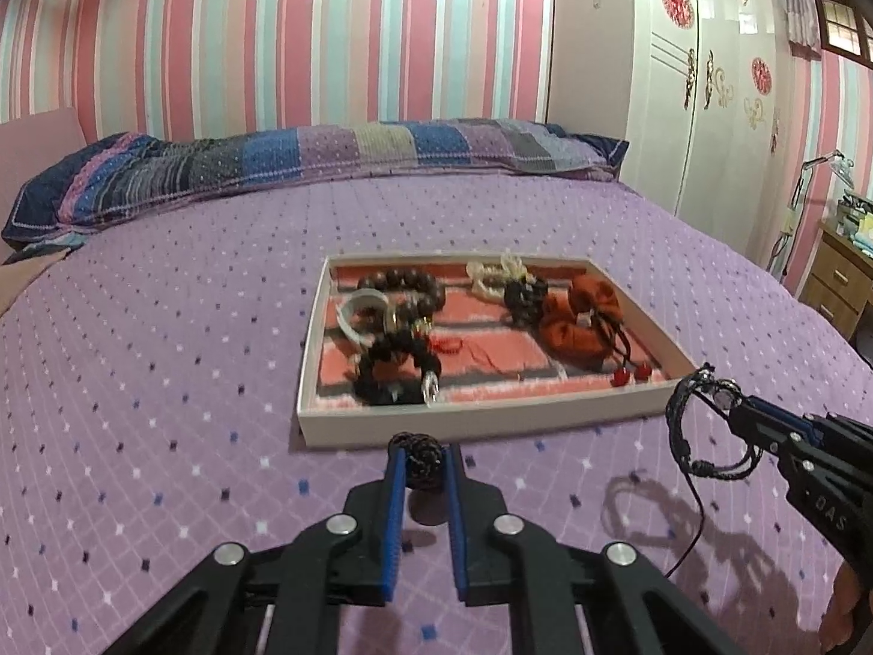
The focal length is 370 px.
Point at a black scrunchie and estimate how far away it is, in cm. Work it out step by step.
Position in the image: (399, 392)
Endpoints: (365, 354), (421, 385)
Apparent size = √((421 - 365)² + (385 - 354)²) = 64 px
Physical size ≈ 5.0 cm
Depth = focal length · physical size / apparent size = 370 · 5.0 / 64 = 28.9 cm
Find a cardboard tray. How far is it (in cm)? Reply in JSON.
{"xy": [326, 428], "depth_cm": 22.5}
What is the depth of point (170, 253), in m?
0.528
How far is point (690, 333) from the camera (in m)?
0.372
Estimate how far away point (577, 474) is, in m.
0.224
